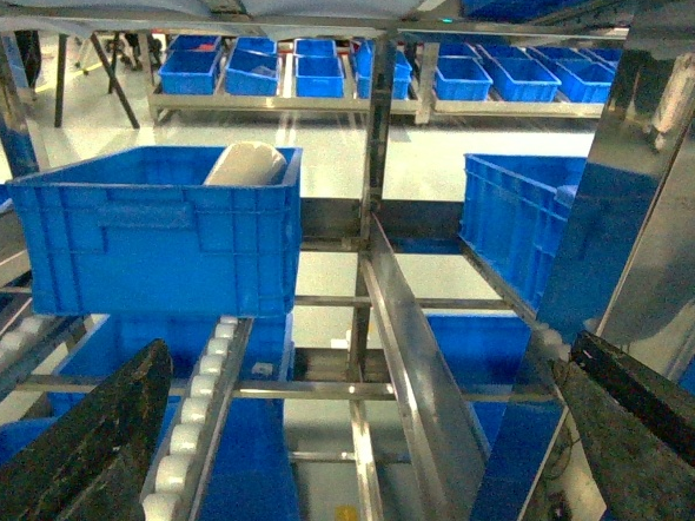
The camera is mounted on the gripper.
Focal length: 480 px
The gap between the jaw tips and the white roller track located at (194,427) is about 351 millimetres.
